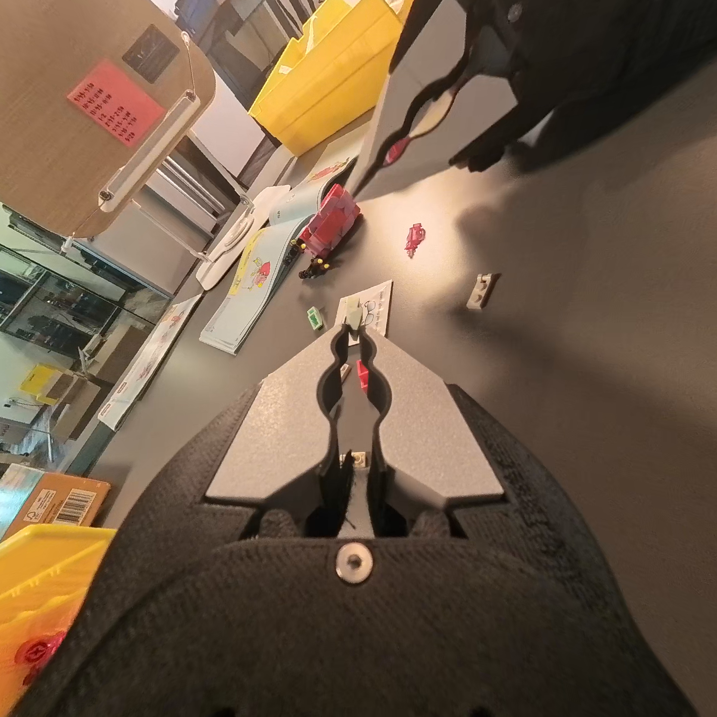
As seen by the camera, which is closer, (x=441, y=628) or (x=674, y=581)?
(x=441, y=628)

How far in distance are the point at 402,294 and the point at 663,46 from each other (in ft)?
0.630

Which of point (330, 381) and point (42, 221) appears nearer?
point (330, 381)

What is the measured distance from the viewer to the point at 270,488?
6.5 centimetres

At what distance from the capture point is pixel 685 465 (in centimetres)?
9.6

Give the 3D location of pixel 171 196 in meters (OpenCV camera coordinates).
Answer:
(-2.223, -1.917, 3.571)

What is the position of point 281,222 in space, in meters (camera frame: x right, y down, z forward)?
(-0.110, -0.194, 0.428)

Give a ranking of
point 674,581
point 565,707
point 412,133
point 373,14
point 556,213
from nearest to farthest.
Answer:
point 565,707 < point 674,581 < point 556,213 < point 412,133 < point 373,14

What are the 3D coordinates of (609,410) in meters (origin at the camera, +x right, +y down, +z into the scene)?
(0.095, 0.020, 0.114)

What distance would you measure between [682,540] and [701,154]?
0.553 feet

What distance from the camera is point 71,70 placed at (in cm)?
38.7

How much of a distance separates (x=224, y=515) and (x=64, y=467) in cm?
64.0

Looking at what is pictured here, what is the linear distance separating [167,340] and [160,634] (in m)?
0.518

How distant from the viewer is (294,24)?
2.626 metres

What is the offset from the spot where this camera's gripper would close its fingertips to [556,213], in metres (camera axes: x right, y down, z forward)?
(0.112, -0.067, 0.018)

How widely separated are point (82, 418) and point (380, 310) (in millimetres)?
3064

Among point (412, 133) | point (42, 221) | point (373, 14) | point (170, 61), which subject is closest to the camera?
point (412, 133)

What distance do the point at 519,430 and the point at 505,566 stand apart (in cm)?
9.0

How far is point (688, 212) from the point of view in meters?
0.131

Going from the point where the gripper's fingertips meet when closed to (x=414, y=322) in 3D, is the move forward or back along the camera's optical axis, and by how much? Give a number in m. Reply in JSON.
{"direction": "forward", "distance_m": 0.042}

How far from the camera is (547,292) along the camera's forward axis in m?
0.151

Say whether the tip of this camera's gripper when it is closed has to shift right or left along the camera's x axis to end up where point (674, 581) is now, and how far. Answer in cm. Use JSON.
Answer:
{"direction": "right", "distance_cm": 9.0}

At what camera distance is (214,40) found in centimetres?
182.8

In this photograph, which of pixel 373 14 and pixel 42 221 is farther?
pixel 42 221

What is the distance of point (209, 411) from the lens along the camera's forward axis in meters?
0.297

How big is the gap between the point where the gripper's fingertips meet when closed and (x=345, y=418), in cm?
6.5

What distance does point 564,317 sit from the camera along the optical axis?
14.0cm
